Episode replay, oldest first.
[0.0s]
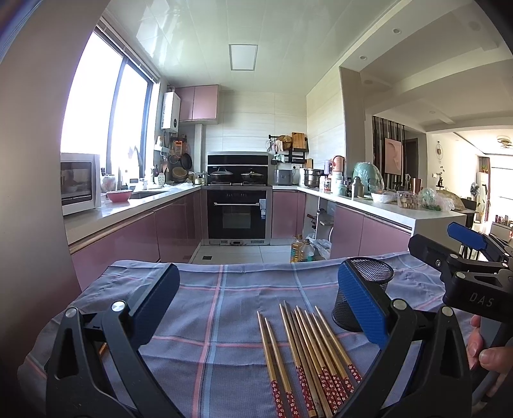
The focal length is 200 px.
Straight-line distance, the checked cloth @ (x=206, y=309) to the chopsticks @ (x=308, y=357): 18.2cm.
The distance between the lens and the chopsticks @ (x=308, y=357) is 19.1cm.
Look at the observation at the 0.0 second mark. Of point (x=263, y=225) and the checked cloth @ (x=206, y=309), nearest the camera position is the checked cloth @ (x=206, y=309).
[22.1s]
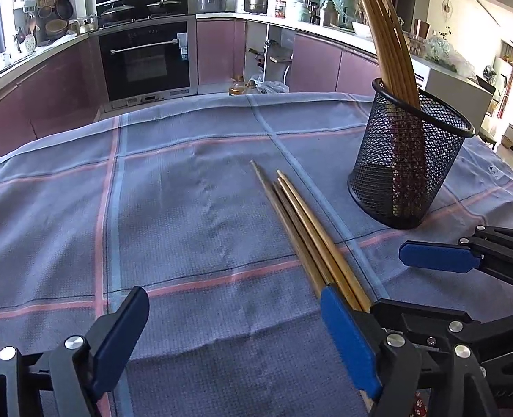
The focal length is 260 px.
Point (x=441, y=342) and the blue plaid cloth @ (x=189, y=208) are 17.7cm apart.
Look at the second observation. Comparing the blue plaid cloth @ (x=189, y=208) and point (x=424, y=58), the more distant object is point (x=424, y=58).
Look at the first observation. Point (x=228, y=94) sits 267.9cm from the camera.
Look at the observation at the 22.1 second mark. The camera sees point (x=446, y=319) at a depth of 9.0cm.
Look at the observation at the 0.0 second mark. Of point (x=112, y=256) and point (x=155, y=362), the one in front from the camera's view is point (x=155, y=362).
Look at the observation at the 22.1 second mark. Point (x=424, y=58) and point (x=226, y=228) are 113.3cm apart.
